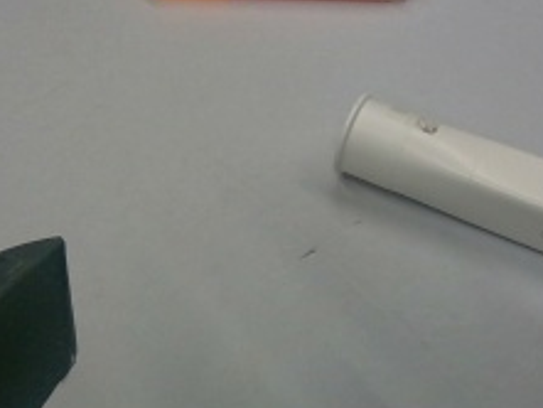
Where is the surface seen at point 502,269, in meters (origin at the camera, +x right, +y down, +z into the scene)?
(0.067, 0.019, 0.155)

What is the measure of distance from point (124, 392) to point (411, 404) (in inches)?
2.95

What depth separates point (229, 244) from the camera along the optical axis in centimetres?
16.5

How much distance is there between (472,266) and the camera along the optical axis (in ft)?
0.511

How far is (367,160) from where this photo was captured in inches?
6.30

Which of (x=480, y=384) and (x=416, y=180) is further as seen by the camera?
(x=416, y=180)

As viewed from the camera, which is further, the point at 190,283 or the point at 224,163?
the point at 224,163

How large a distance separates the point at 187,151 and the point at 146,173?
1.7cm

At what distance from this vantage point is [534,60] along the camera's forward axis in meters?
0.209

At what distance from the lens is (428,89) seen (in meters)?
0.202

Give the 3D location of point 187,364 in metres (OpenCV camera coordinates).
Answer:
(-0.023, 0.044, 0.143)

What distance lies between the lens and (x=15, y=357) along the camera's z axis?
0.074 metres

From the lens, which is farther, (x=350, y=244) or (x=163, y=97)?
(x=163, y=97)

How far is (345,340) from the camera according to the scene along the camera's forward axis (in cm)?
14.5

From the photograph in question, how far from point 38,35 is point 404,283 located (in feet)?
0.622

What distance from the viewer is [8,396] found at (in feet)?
0.238

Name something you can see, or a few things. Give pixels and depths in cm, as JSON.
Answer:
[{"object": "white tube", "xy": [495, 180], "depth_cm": 14.8}]

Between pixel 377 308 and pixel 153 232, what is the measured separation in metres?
0.073
